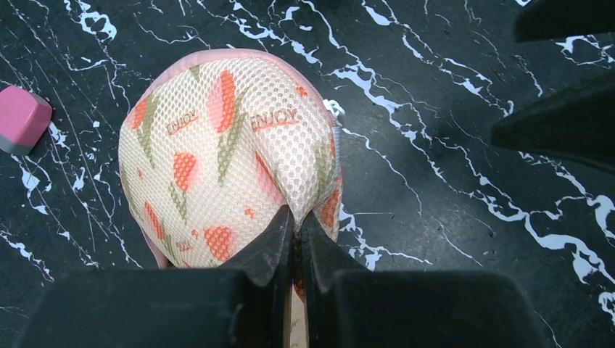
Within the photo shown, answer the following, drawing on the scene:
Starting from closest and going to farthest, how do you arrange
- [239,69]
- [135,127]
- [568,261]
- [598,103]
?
[598,103], [239,69], [135,127], [568,261]

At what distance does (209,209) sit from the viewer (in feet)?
0.51

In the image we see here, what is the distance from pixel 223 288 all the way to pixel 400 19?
29.4 centimetres

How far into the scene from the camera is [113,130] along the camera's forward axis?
282mm

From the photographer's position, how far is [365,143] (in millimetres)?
263

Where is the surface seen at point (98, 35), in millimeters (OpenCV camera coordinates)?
(-192, -134, 294)

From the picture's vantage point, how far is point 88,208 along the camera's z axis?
0.28m

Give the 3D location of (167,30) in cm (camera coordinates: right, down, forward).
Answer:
(-12.5, -13.6, 28.8)

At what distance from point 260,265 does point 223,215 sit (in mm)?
78

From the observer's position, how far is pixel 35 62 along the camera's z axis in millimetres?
296

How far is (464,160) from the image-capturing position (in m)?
0.26

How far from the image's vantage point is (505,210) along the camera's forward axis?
24.8 cm

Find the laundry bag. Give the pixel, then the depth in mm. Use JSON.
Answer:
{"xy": [217, 137], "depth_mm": 152}

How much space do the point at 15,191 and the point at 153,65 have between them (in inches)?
6.74

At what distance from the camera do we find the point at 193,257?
168 millimetres

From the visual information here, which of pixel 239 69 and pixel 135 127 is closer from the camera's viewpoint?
pixel 239 69

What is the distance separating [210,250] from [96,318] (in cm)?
13.5

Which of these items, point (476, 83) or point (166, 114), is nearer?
point (166, 114)
